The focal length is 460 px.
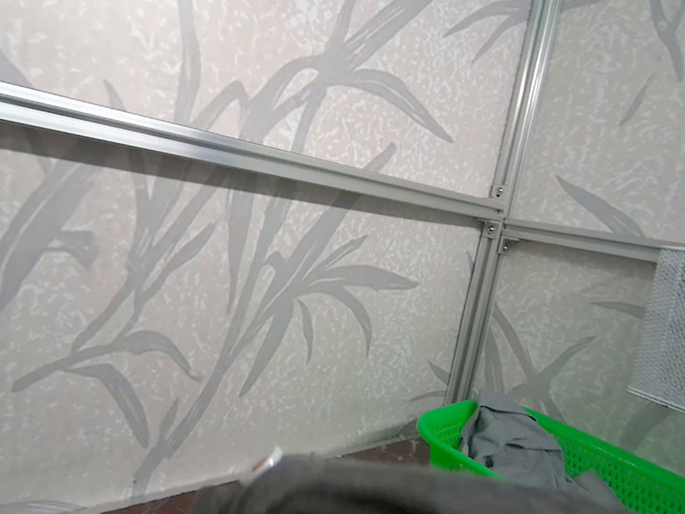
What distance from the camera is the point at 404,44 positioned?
690mm

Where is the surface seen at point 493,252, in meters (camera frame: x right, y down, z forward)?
(0.258, -0.007, 0.895)

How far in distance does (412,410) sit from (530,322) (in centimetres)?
24.8

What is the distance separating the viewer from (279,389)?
0.657 m

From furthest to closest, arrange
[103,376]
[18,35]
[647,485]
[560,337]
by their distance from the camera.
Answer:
[560,337]
[647,485]
[103,376]
[18,35]

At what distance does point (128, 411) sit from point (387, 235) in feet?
1.468

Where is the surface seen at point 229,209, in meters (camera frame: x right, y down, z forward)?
(-0.140, -0.055, 0.546)

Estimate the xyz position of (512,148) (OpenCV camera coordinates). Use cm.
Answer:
(28.6, -17.7, 87.9)

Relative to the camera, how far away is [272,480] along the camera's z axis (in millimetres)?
89

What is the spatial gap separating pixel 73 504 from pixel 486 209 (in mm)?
736

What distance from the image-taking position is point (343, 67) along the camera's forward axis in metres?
0.622

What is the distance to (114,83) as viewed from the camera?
427 millimetres

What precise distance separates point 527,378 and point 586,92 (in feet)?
1.476

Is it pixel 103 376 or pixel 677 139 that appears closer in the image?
pixel 103 376

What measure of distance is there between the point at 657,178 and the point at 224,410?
68.7cm

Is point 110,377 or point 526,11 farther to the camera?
point 526,11

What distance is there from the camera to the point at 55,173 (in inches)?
15.90

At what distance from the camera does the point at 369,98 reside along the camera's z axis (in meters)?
0.666

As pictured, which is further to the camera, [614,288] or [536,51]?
[536,51]

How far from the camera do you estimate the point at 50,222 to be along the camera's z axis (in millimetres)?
408

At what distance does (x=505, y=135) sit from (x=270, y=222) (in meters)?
0.500

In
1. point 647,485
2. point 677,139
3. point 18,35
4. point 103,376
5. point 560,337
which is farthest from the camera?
point 560,337

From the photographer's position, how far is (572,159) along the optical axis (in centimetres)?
83.9
